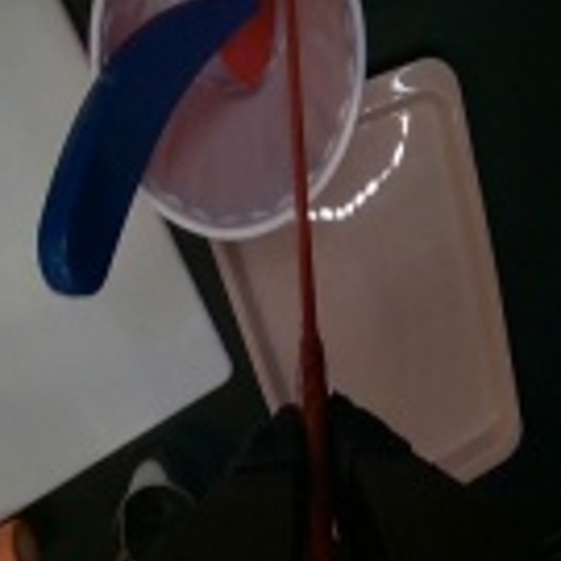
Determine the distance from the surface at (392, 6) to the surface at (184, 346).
0.200 metres
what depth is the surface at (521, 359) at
0.452 metres
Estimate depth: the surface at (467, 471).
0.468 metres
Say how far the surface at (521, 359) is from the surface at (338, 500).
0.370 metres
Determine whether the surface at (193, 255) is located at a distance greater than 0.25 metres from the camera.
Yes
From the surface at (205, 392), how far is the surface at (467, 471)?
0.196 metres
